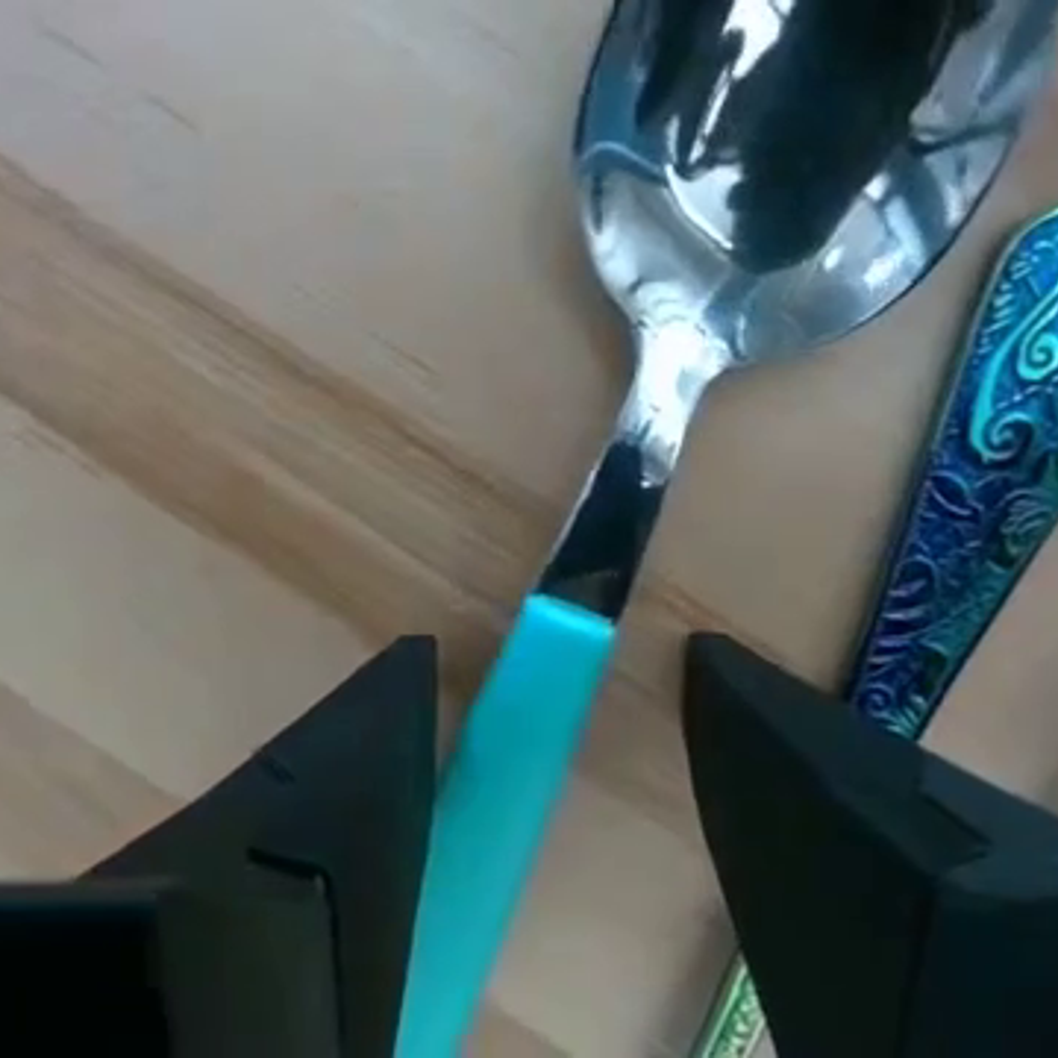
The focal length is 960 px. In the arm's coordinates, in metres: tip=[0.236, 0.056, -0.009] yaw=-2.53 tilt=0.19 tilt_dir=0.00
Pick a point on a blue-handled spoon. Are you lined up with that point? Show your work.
Blue-handled spoon: at (542, 692)
Where the gripper would land: (587, 688)
Gap right in the image ≈ -0.005 m
Gap up in the image ≈ 0.003 m
Image right, in the arm's axes = (cos(yaw), sin(yaw)) = (cos(-2.53), sin(-2.53)) = (-0.819, -0.574)
Image up, in the arm's axes = (-sin(yaw), cos(yaw)) = (0.574, -0.819)
Move = gap right · image right + gap up · image up = -0.005 · (-0.819, -0.574) + 0.003 · (0.574, -0.819) = (0.006, 0.000) m
Goal = tip + move = (0.236, 0.056) + (0.006, 0.000) = (0.242, 0.056) m
Length of the move = √(0.006² + 0.000²) = 0.006 m
Lined up (within 0.02 m)? 0.006 < 0.02, so yes
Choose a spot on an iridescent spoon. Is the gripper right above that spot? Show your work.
Iridescent spoon: at (1015, 442)
Where the gripper would land: (587, 688)
Gap right in the image ≈ 0.041 m
Gap up in the image ≈ 0.030 m
Image right, in the arm's axes = (cos(yaw), sin(yaw)) = (cos(-2.53), sin(-2.53)) = (-0.819, -0.574)
Image up, in the arm's axes = (-sin(yaw), cos(yaw)) = (0.574, -0.819)
Move = gap right · image right + gap up · image up = 0.041 · (-0.819, -0.574) + 0.030 · (0.574, -0.819) = (-0.016, -0.048) m
Goal = tip + move = (0.236, 0.056) + (-0.016, -0.048) = (0.220, 0.008) m
Length of the move = √((-0.016)² + (-0.048)²) = 0.051 m
Lined up (within 0.02 m)? 0.051 ≥ 0.02, so no
